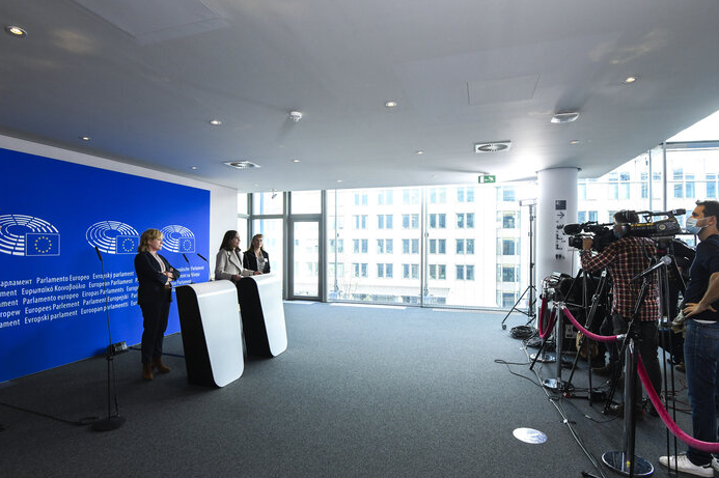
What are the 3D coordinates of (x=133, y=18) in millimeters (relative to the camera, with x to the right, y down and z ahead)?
(-1277, -1244, 2062)

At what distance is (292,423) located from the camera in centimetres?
291

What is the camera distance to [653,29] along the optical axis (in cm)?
218

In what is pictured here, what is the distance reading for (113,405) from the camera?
328 cm

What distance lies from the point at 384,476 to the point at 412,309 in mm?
6078

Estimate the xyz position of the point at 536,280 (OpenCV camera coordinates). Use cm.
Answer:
(320, 76, 649)

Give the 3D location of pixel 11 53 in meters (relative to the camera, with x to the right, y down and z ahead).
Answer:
(-2.33, -1.24, 2.44)

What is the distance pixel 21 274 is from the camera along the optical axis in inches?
161

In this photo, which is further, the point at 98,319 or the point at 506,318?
the point at 506,318

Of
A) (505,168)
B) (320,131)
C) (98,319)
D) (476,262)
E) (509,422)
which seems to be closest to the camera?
(509,422)

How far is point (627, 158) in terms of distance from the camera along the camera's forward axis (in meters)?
5.35

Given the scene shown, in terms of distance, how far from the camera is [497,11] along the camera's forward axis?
2.03 m

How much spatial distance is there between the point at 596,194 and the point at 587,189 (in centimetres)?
18

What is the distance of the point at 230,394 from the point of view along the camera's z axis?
3.51 metres

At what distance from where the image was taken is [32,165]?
430 centimetres

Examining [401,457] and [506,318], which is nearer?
[401,457]

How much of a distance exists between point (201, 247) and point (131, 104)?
3.94 metres

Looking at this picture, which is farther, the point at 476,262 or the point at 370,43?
the point at 476,262

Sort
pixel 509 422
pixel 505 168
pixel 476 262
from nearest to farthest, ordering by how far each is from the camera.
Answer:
pixel 509 422
pixel 505 168
pixel 476 262

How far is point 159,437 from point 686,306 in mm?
3813

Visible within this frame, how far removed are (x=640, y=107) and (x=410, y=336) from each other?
4.11m

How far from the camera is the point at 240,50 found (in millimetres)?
2435

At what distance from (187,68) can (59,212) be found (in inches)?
128
